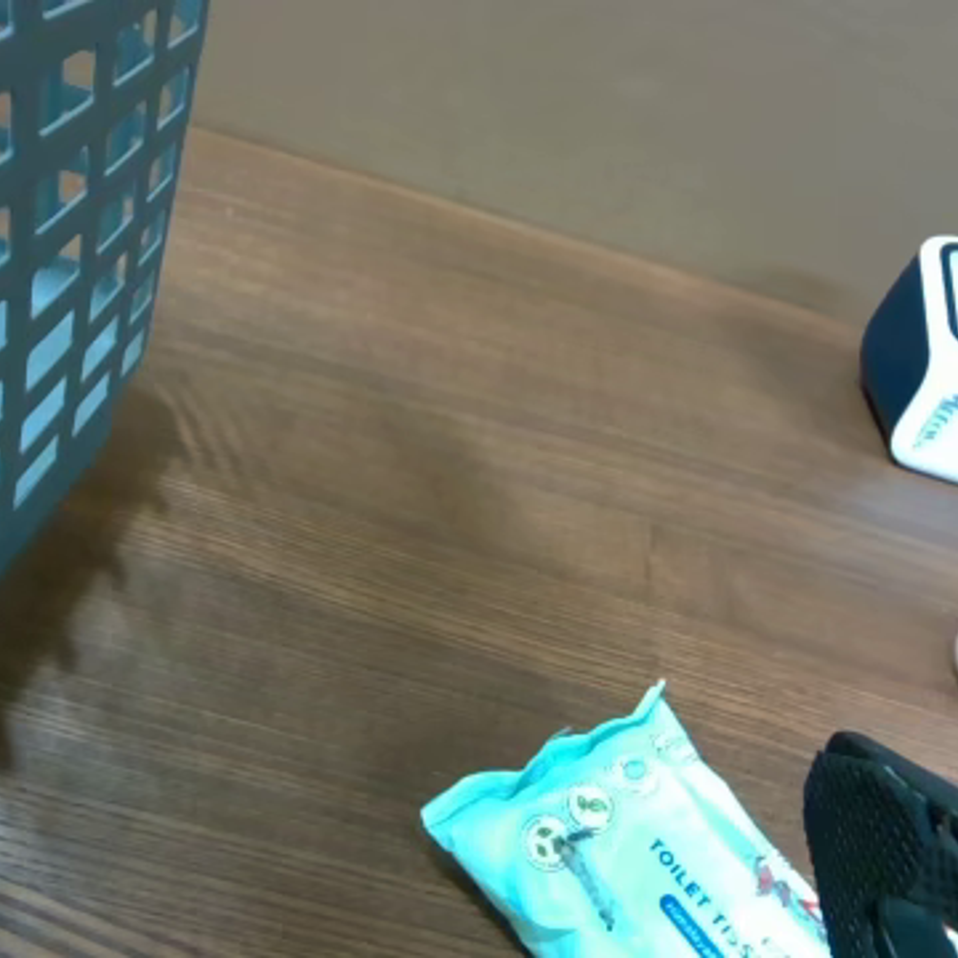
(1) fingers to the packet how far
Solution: about 15.6 cm
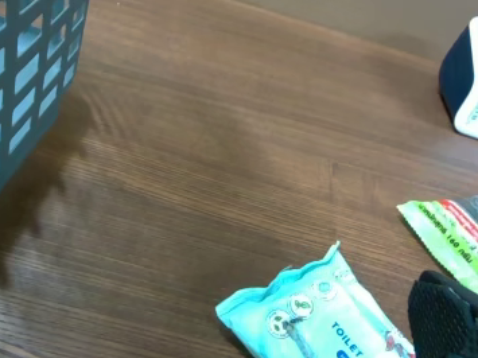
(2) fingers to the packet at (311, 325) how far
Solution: about 15.2 cm
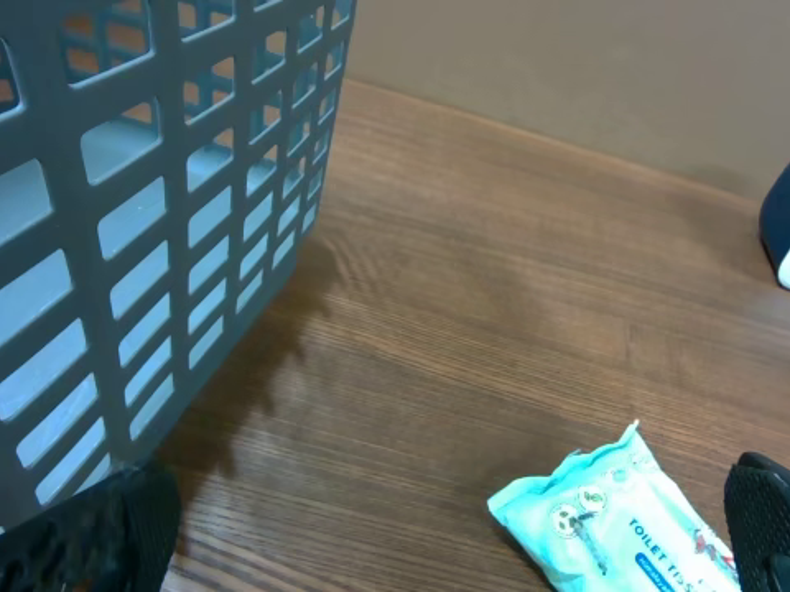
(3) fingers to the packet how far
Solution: about 15.7 cm
